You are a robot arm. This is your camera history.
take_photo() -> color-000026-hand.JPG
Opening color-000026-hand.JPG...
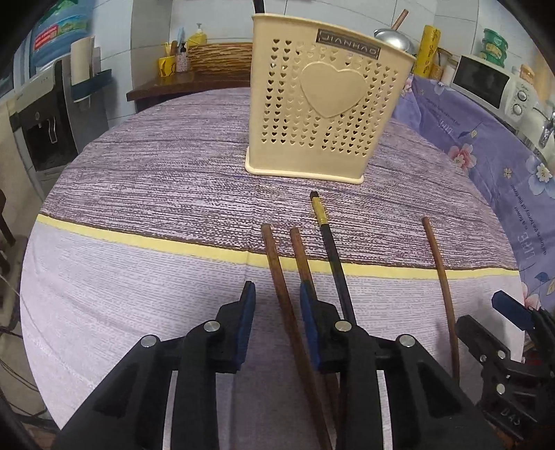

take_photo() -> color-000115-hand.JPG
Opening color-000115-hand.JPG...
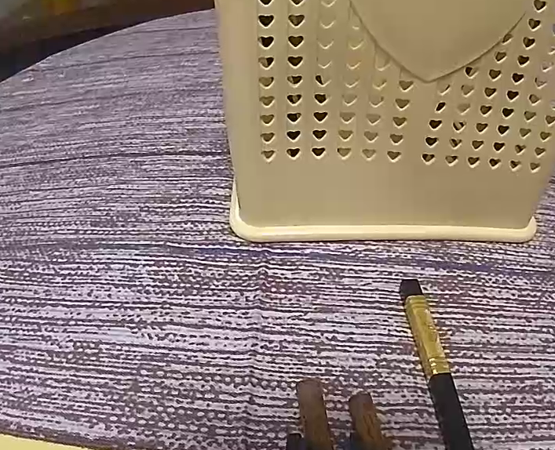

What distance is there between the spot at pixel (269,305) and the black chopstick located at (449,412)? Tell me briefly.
Roughly 70mm.
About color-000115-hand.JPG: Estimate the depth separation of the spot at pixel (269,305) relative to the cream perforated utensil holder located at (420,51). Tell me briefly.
Something like 24mm.
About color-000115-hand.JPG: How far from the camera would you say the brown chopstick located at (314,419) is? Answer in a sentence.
It's roughly 125mm from the lens.
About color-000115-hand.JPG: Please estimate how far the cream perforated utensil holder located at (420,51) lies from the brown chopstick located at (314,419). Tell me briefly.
Roughly 115mm.
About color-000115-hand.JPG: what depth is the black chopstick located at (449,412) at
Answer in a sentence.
The camera is 124mm from the black chopstick located at (449,412).
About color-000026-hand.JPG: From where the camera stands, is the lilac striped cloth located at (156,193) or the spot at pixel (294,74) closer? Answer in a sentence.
The spot at pixel (294,74) is closer to the camera.
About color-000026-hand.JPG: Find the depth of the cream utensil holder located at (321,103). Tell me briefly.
Roughly 151mm from the viewpoint.
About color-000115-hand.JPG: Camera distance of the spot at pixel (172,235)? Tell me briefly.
195mm or so.
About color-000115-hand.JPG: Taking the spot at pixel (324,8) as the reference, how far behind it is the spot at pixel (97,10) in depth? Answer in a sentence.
The spot at pixel (97,10) sits 515mm further back.
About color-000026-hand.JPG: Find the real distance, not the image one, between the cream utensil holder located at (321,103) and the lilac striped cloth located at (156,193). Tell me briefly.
Looks like 167mm.
